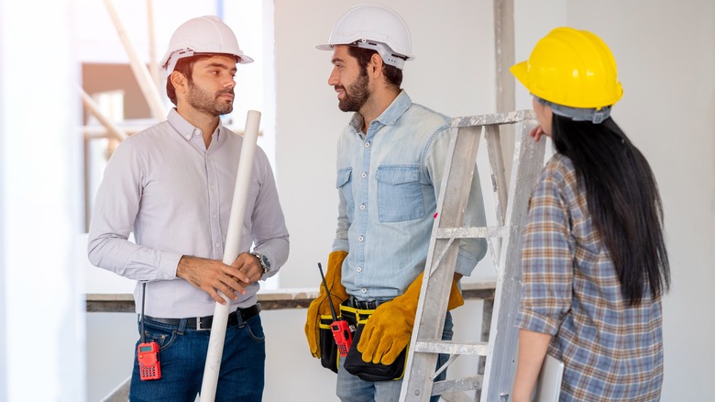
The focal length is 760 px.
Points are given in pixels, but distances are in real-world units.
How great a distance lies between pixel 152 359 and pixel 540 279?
112 centimetres

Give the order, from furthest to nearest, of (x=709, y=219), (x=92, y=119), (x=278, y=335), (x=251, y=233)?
1. (x=92, y=119)
2. (x=278, y=335)
3. (x=709, y=219)
4. (x=251, y=233)

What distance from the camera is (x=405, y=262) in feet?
7.18

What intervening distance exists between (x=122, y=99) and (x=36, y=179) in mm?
9747

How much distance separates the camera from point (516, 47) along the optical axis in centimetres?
393

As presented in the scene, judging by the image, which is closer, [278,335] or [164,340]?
[164,340]

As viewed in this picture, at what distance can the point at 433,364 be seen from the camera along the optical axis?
6.69 ft

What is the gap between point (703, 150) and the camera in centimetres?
312

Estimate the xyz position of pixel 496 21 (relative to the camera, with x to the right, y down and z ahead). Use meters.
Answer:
(0.75, -0.97, 4.11)

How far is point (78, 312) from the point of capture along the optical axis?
11.4 feet

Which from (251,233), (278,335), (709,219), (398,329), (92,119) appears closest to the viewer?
(398,329)

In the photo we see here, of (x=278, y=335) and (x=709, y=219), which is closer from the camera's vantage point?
(x=709, y=219)

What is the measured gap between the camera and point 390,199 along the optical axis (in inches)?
86.9

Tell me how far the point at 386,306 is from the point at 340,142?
618 millimetres

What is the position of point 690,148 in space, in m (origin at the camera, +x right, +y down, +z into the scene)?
(1.40, -0.22, 3.19)

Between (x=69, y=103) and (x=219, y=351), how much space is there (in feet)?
6.32

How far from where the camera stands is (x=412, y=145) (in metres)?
2.20

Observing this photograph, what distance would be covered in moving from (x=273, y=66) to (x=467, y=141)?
216cm

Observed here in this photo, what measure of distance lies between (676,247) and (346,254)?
63.6 inches

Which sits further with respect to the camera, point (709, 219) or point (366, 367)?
point (709, 219)

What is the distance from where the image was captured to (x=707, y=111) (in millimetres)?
3086

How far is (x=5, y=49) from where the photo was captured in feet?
10.5

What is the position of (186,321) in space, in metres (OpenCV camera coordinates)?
(-0.48, 0.34, 2.15)
